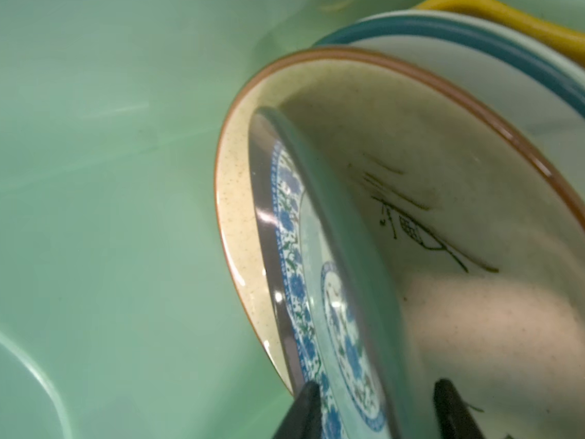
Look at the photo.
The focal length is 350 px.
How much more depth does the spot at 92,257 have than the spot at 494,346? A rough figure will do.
6 centimeters more distance.

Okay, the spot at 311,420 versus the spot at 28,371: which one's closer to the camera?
The spot at 311,420 is closest.

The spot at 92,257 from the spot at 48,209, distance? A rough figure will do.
Somewhere around 2 centimeters.

